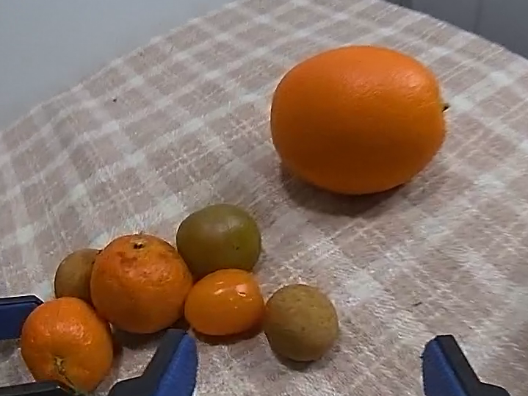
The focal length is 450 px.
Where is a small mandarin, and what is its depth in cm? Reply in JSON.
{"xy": [222, 304], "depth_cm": 15.2}
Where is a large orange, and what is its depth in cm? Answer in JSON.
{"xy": [357, 121], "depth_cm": 16.5}
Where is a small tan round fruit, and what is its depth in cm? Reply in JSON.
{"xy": [300, 324], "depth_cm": 14.3}
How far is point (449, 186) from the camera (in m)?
0.196
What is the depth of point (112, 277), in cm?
14.7
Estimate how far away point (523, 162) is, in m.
0.198
